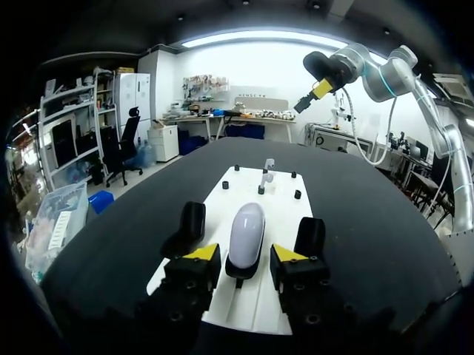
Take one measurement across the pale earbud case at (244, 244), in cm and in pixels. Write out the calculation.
Actual size ≈ 2.5 cm
Opposite edges: (229, 242), (262, 247)
Apparent size = √((262 − 229)² + (247 − 242)²) = 33 px
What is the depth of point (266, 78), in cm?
251.8
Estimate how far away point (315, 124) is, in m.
2.278
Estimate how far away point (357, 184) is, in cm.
33.0
